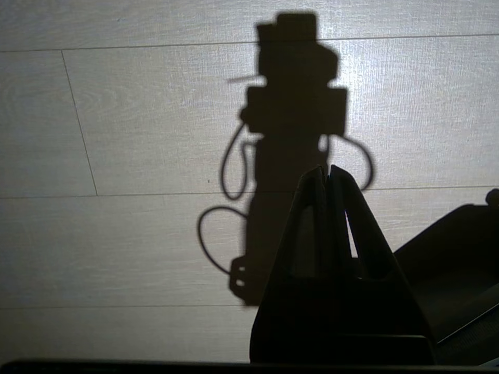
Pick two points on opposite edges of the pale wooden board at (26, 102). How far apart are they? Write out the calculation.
True size ≈ 20.0 cm
Edges: (25, 52), (28, 195)
Apparent size = sqrt((28 - 25)^2 + (195 - 52)^2) = 143 px
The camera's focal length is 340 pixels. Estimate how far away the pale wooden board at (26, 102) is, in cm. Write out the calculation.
Distance = focal length * true size / apparent size = 340 * 20.0 / 143 = 47.6 cm
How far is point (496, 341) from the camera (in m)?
0.289
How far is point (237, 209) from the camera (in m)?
0.491
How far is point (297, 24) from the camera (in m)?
0.408
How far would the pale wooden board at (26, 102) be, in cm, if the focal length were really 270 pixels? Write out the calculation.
Distance = focal length * true size / apparent size = 270 * 20.0 / 143 = 37.8 cm
